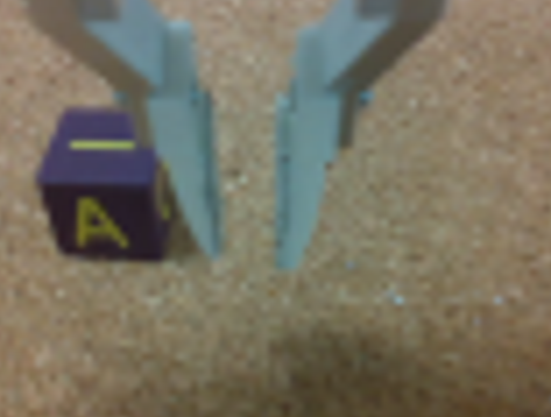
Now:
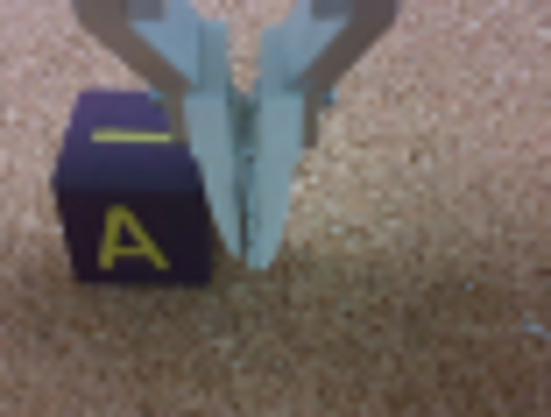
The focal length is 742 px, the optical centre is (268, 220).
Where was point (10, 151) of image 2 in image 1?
[10, 155]
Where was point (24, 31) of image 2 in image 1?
[33, 61]
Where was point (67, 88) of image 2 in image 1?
[61, 106]
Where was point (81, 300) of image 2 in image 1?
[50, 266]
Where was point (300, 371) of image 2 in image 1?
[211, 323]
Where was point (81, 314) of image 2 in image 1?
[49, 276]
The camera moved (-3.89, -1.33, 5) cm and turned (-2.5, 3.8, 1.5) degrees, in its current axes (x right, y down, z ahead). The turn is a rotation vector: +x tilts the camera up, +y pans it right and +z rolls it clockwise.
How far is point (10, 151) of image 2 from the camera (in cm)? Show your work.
Same point in image 1: (10, 155)
Lens distortion: small
With the camera's turn undone = (10, 155) rotated by (2.5, -3.8, -1.5) degrees = (-50, 128)
Shift in x = -50 - 10 = -60 px
Pixels from centre = -50 - 268 = -318 px
Depth = (focal length * move right - pixels from centre * move ahead) / shift = (742 * (-3.89) - (-318) * 5) / (-60) = (-2886.38 - (-1590)) / (-60) = -1296.38 / (-60) = 21.6 cm
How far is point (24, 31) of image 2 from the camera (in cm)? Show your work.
Same point in image 1: (33, 61)
Lens distortion: small
With the camera's turn undone = (33, 61) rotated by (2.5, -3.8, -1.5) degrees = (-30, 30)
Shift in x = -30 - 24 = -54 px
Pixels from centre = -30 - 268 = -298 px
Depth = (focal length * move right - pixels from centre * move ahead) / shift = (742 * (-3.89) - (-298) * 5) / (-54) = (-2886.38 - (-1490)) / (-54) = -1396.38 / (-54) = 25.9 cm
